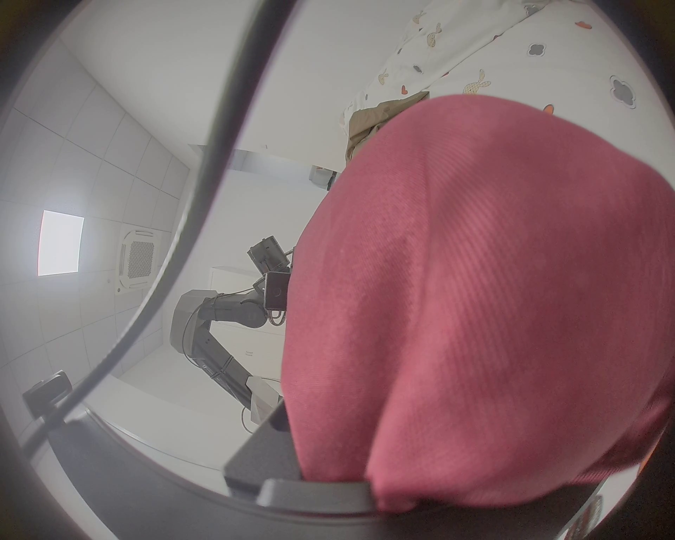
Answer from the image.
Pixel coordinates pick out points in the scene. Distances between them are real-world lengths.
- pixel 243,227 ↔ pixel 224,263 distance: 2.1 feet.
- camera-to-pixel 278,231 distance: 9.2 feet.
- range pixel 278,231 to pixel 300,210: 1.7 feet.
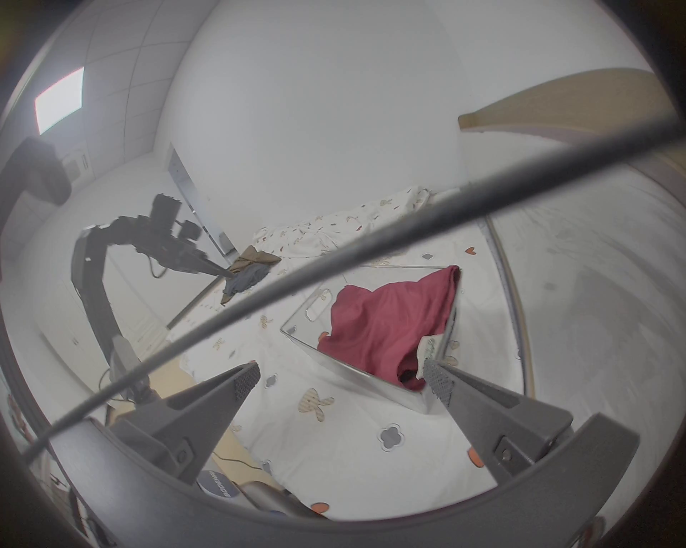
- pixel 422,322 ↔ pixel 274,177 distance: 5.6 feet.
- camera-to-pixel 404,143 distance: 3.1 feet.
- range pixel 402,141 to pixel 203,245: 11.9 feet.
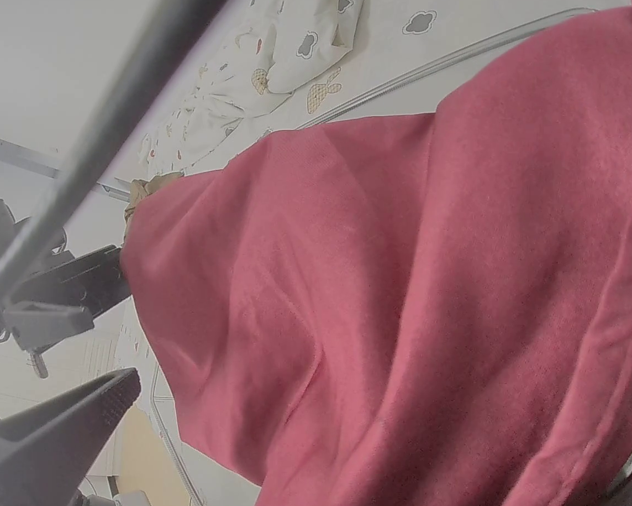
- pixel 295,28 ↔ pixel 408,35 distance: 0.7 feet.
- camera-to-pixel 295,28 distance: 1.3 feet.
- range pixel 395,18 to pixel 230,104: 1.4 feet.
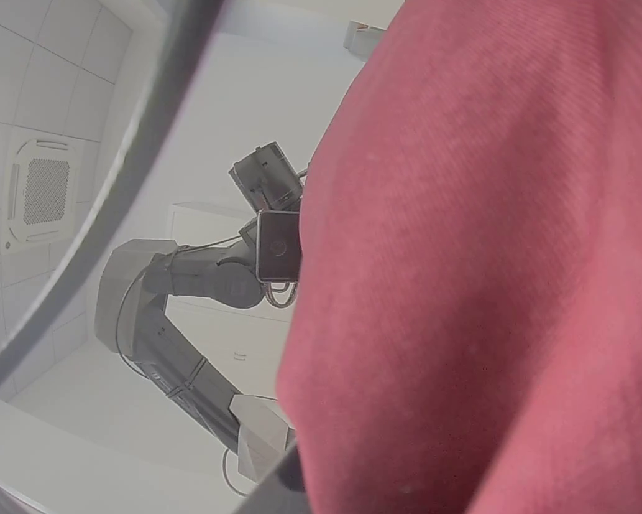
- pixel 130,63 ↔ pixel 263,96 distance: 5.0 feet.
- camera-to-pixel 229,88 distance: 9.1 feet.
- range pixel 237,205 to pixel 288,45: 5.1 feet.
